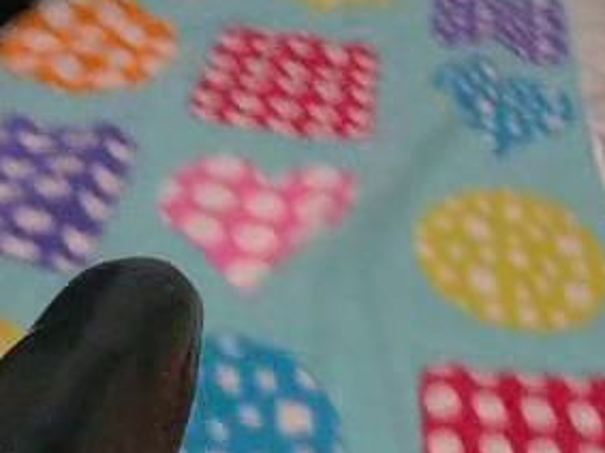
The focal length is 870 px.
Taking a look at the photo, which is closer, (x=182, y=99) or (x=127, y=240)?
(x=127, y=240)

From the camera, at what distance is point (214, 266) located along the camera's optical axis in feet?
1.770

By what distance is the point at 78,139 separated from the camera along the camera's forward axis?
61.1cm

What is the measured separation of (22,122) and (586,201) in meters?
0.409

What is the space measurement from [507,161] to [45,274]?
352 millimetres

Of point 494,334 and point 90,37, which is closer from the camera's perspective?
point 494,334

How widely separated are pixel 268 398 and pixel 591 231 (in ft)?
0.945

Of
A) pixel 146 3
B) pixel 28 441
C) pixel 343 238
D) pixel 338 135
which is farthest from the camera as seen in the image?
pixel 146 3

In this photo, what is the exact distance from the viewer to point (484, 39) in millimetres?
814

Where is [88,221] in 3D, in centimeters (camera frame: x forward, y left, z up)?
(55.1, 12.9, 0.3)

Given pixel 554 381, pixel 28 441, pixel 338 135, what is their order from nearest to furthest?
pixel 28 441
pixel 554 381
pixel 338 135

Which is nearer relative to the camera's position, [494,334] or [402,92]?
[494,334]

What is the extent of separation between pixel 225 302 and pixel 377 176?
0.171 metres

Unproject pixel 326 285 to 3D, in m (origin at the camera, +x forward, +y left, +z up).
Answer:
(0.536, -0.015, -0.036)

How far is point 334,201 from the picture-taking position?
600 millimetres

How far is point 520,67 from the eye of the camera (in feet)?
2.577

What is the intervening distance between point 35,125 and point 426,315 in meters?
0.298

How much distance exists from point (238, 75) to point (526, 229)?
0.263 meters

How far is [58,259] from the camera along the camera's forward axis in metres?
0.522

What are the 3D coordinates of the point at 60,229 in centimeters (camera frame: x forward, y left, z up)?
(54.0, 14.2, -0.2)

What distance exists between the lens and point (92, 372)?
0.076 meters

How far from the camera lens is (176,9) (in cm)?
77.1

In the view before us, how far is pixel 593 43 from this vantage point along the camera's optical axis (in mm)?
856
